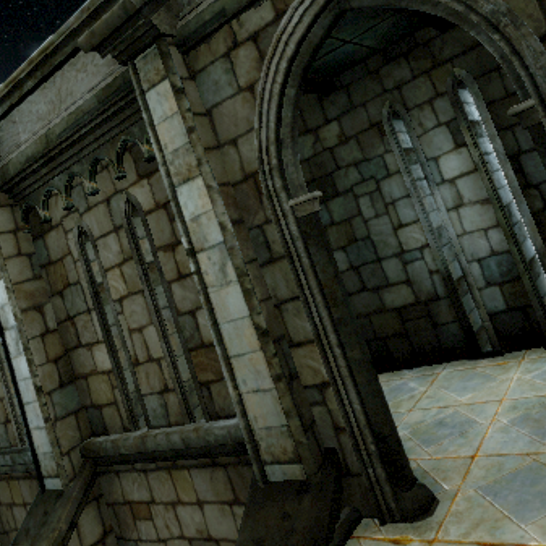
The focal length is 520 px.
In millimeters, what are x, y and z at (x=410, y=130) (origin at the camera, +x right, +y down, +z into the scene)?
(1855, -1924, 6656)

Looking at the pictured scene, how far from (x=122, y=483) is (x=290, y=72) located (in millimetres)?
5247

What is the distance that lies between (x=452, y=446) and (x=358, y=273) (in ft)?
10.3

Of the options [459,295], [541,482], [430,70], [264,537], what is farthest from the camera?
[459,295]

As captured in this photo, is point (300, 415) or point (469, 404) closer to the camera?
point (300, 415)

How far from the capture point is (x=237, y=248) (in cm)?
437

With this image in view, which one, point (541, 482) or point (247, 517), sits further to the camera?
point (247, 517)

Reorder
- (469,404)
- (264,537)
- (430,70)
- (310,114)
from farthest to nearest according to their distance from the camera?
(310,114)
(430,70)
(469,404)
(264,537)

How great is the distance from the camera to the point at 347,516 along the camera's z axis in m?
4.43

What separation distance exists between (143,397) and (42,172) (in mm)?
2901

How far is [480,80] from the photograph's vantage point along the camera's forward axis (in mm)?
5987

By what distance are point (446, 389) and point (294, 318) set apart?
2.87 meters

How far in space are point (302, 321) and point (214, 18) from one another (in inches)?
103

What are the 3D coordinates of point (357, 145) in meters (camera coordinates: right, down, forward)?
(1.21, -1.85, 7.19)

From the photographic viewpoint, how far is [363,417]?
420 cm

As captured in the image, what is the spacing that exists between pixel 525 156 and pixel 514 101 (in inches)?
26.7

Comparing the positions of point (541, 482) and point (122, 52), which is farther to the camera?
point (122, 52)

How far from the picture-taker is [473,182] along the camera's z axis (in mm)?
6386

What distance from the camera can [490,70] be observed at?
19.3 feet

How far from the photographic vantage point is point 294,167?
4.14 meters

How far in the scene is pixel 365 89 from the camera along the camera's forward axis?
690cm

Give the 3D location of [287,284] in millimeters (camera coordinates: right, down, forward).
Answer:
(127, 63, 4382)

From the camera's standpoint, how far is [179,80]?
4.33m
